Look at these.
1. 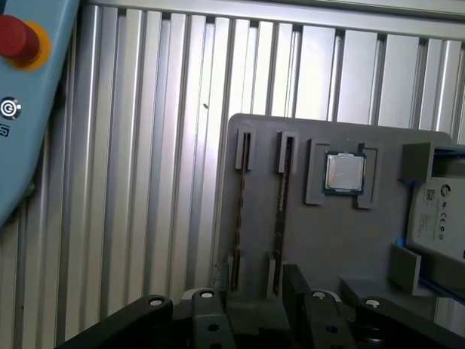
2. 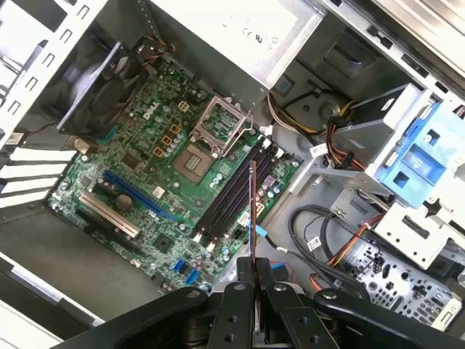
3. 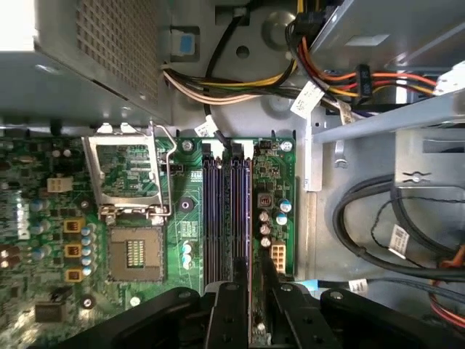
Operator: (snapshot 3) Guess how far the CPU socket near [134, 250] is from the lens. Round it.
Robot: Roughly 8 inches.
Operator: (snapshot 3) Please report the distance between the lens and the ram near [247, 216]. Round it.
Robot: Roughly 8 inches.
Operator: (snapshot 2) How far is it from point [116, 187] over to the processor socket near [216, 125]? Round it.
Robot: Roughly 6 inches.
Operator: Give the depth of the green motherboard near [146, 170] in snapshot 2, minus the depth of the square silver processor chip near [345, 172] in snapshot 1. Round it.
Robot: 5 inches.
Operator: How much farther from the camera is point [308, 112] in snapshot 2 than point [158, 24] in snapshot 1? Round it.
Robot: 5 inches.
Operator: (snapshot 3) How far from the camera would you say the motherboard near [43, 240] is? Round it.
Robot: Roughly 8 inches.
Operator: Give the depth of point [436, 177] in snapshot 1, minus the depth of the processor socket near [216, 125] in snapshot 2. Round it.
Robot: -5 inches.
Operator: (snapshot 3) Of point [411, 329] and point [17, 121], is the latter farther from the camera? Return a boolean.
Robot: True
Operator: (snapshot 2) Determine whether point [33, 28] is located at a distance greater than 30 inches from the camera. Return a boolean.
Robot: False
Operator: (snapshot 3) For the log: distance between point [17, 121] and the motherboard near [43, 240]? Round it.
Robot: Roughly 3 inches.
